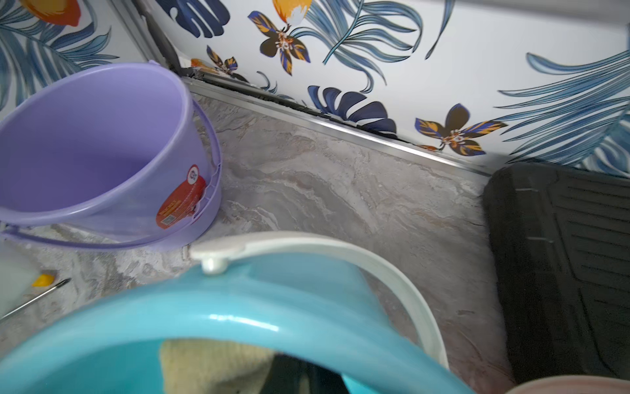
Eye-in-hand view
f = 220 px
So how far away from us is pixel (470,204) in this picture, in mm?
approximately 372 mm
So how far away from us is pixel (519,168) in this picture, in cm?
approximately 31.5 cm
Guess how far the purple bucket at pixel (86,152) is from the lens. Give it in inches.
approximately 11.8 in
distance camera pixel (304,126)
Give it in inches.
approximately 18.3 in
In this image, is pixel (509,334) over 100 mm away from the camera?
yes
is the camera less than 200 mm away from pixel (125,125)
no
